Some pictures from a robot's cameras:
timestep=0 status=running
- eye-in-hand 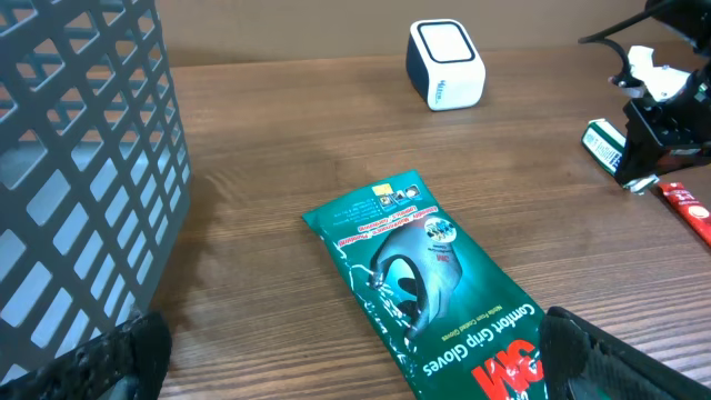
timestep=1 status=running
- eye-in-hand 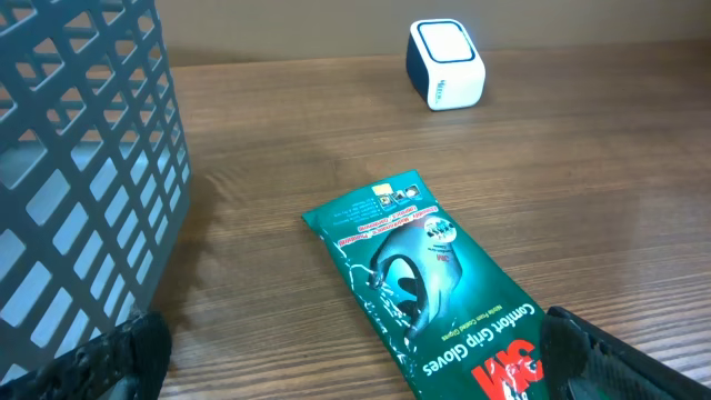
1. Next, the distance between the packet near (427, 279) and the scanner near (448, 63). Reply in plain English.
Roughly 12.8 inches in a straight line.
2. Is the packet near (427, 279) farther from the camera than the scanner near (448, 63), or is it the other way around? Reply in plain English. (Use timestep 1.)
The scanner lies farther out.
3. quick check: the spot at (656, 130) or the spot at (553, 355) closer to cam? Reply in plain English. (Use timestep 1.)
Pretty sure it's the spot at (553, 355).
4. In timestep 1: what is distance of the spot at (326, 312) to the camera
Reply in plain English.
11.9 inches from the camera.
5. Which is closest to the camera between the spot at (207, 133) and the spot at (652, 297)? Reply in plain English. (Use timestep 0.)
The spot at (652, 297) sits closer.
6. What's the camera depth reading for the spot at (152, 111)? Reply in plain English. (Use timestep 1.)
Approximately 10.4 inches.
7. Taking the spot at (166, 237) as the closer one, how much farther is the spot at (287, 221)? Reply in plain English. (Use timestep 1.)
Estimated 2.7 inches.
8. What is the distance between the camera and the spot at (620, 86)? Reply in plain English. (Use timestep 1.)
I'd estimate 24.1 inches.
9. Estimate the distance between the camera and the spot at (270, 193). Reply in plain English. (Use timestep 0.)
It's roughly 15.7 inches from the lens.
